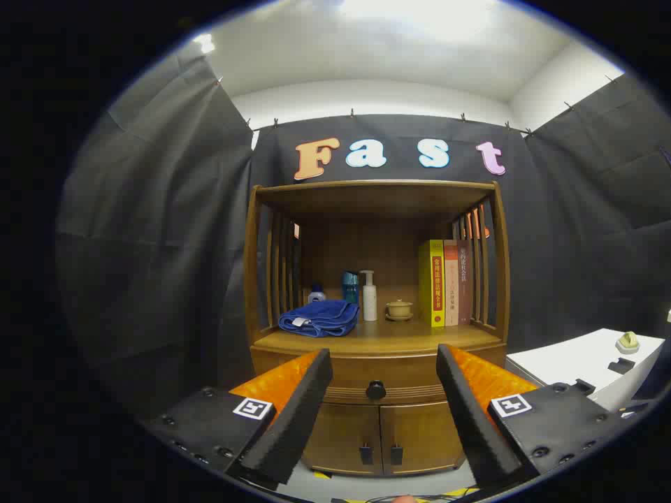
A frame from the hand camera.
How much extra distance from the camera does the worktop at (379, 339) have compared with the wooden cabinet at (377, 391)?
14.4 centimeters
Between the wooden cabinet at (377, 391) and the small lidded cup at (399, 310), what's the distance?
38.0 centimeters
what is distance of the white pump bottle at (369, 296) to the camera
77.5 centimeters
Which lies at the greater depth: the small lidded cup at (399, 310) or the surface at (485, 276)?
the small lidded cup at (399, 310)
Let me know whether the folded blue towel at (319, 317) is farther from the camera than 30 centimeters. Yes or no?
yes
What is the depth separation between the surface at (407, 270) and the surface at (376, 175), the farther of the two?
57.8 centimeters
Does the surface at (435, 360) appear closer to the camera than the surface at (428, 198) in this picture? Yes or no?
yes
How far is the surface at (277, 286) from where the picture was taken?
66.3 centimeters
